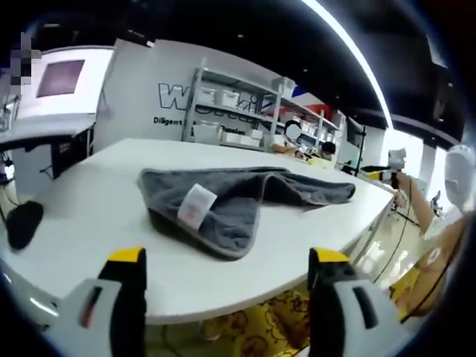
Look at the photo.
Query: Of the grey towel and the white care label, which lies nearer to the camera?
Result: the white care label
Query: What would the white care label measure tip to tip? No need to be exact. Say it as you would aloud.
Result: forty-seven millimetres
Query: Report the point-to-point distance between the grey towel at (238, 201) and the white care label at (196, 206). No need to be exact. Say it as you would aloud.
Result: one hundred forty-seven millimetres
